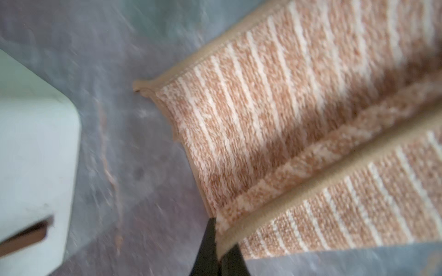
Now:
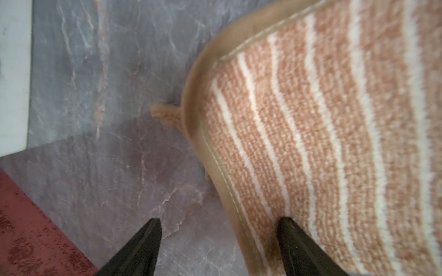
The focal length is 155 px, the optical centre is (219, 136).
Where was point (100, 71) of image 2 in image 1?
[118, 217]
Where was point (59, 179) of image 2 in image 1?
out of view
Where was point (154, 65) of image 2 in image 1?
[150, 216]
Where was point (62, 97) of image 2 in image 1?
[92, 230]
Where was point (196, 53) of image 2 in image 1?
[173, 212]
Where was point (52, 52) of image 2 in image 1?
[86, 206]
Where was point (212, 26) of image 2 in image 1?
[178, 201]
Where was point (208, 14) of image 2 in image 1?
[175, 196]
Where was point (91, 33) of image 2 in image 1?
[112, 198]
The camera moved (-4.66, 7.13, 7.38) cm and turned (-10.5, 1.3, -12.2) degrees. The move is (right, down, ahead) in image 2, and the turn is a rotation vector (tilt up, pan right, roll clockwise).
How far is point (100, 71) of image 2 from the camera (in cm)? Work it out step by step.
In image 1: (118, 217)
Lens distortion: small, but non-square pixels can throw off triangulation
Depth ~ 11.2 cm
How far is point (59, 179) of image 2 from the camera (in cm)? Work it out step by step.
In image 1: out of view, so can't triangulate
Depth ~ 18.6 cm
